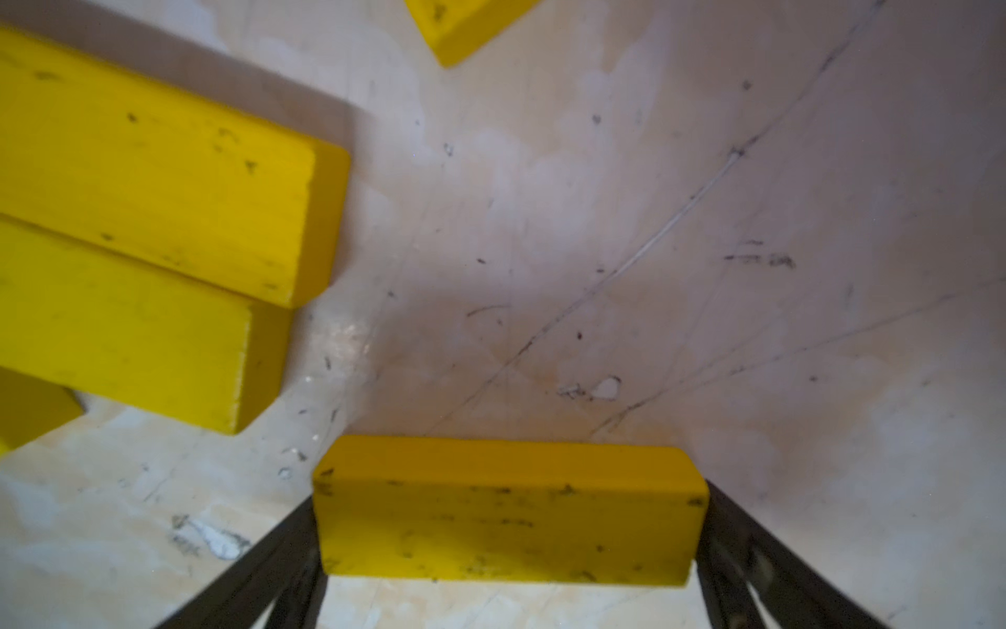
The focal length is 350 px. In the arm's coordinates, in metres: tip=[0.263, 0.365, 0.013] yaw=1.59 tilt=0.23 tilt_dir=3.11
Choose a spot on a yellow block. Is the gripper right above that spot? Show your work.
Yellow block: pixel (506, 525)
Spot straight below the gripper: (504, 512)
Gap right in the image ≈ 0.000 m
Gap up in the image ≈ 0.008 m (measured in the arm's xy plane; from this camera angle, the point appears below the landing spot)
Image right, in the arm's axes = (cos(yaw), sin(yaw)) = (cos(1.59), sin(1.59)) = (-0.019, 1.000)
Image up, in the arm's axes = (-sin(yaw), cos(yaw)) = (-1.000, -0.019)
Move = gap right × image right + gap up × image up = 0.000 × (-0.019, 1.000) + 0.008 × (-1.000, -0.019) = (-0.008, 0.000) m
Target = tip + move = (0.263, 0.365) + (-0.008, 0.000) = (0.255, 0.365) m
Distance to move = √((-0.008)² + 0.000²) = 0.008 m
Lined up (within 0.02 m)? 0.008 < 0.02, so yes
